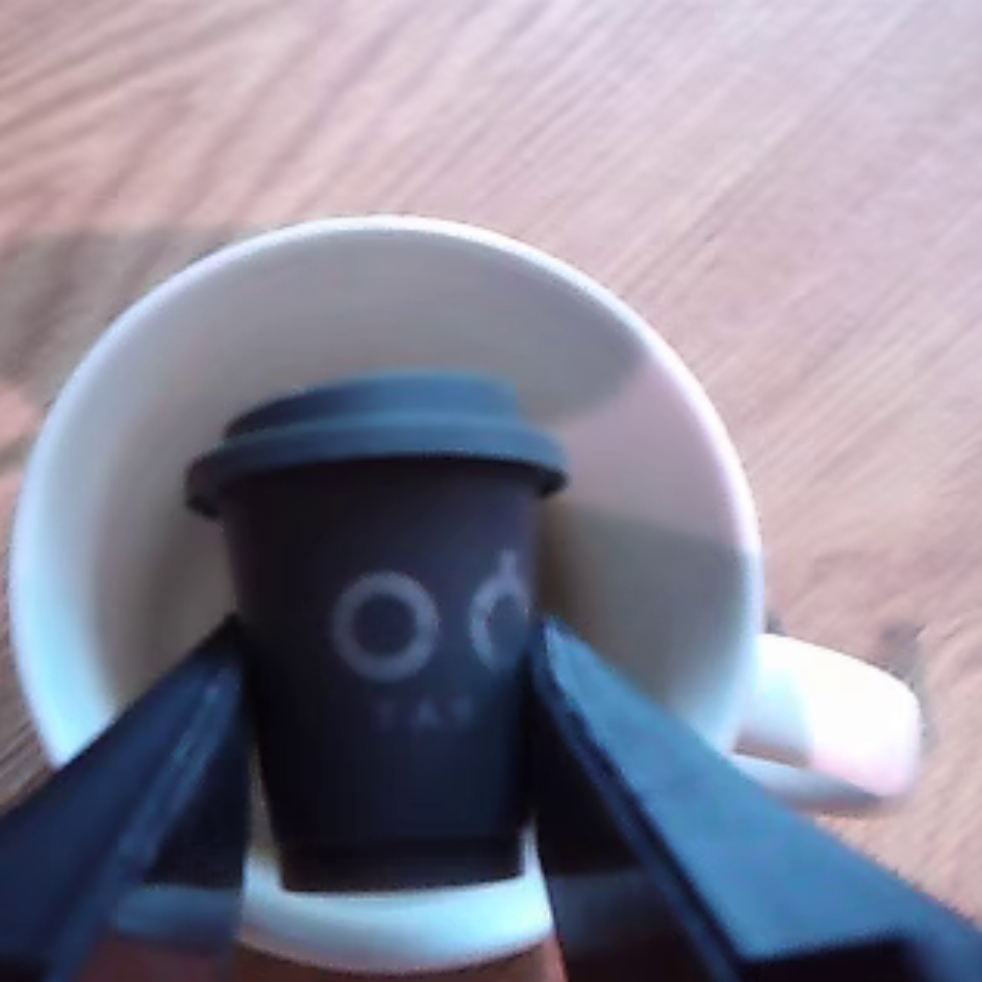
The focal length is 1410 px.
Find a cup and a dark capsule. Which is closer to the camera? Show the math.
Cup: at (60, 498), depth ~ 15.9 cm
Dark capsule: at (377, 551), depth ~ 11.3 cm
Comparison: 11.3 < 15.9
Answer: dark capsule
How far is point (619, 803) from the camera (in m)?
0.096
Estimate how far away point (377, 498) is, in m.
0.113
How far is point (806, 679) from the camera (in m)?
0.162
